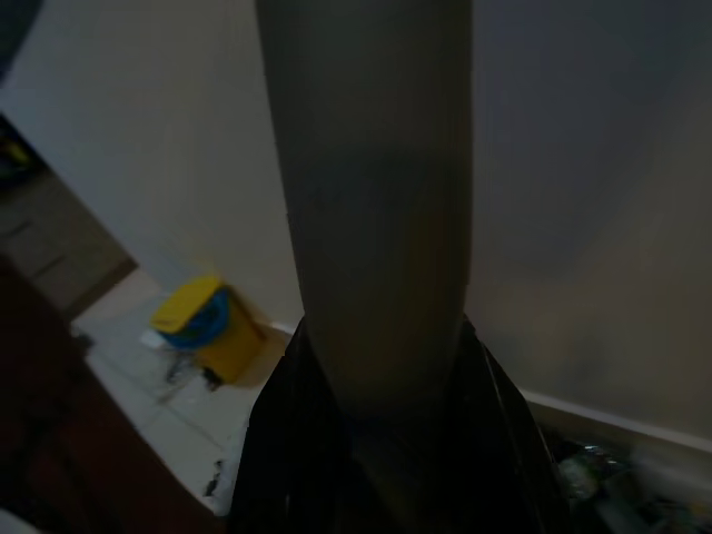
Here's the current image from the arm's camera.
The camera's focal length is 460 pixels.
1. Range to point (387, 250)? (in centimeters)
6.1 cm.
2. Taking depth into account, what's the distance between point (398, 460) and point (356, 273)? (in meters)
0.032 m.
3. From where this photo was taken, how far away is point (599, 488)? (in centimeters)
57.8 cm.
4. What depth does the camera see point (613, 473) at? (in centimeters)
57.6 cm.
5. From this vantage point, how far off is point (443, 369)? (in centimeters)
6.9 cm.
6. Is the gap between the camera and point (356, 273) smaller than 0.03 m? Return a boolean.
False
